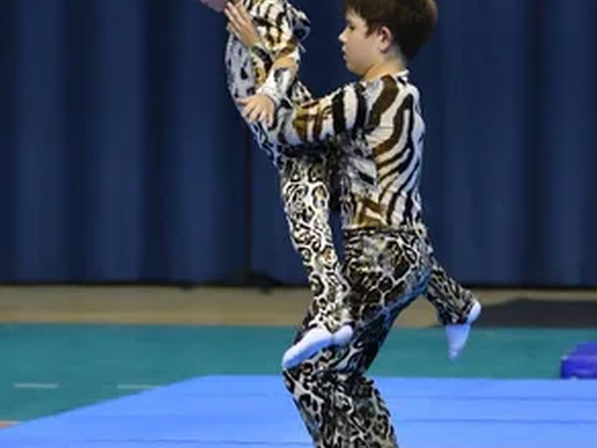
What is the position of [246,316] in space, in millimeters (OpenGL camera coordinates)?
(-232, -409, -21424)

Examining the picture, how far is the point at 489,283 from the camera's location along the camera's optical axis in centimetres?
2401

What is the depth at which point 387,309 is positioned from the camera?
9635 mm

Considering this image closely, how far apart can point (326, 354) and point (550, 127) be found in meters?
14.1

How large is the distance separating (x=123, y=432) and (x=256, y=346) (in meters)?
5.70

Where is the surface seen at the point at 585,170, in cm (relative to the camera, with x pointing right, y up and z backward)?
(141, 26, -2357)

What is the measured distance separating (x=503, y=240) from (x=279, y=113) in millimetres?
14414

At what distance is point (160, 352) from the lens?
18.2m

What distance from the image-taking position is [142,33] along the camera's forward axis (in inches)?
962

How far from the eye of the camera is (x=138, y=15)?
24.4 m

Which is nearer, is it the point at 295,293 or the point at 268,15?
the point at 268,15

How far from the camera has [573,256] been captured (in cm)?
2365

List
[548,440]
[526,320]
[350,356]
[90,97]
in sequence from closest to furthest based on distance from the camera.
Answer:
[350,356], [548,440], [526,320], [90,97]

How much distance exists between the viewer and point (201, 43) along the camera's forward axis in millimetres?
24321

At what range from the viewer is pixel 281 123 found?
9.43 meters

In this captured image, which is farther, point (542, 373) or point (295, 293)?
point (295, 293)

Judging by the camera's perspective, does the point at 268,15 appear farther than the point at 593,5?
No

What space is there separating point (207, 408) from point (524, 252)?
9.77m

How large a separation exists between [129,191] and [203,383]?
9084mm

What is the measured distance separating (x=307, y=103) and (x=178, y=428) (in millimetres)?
3428

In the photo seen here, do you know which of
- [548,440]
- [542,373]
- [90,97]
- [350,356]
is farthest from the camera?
[90,97]

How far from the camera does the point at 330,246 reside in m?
9.49

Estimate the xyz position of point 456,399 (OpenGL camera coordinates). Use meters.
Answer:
(0.48, -0.54, -14.70)
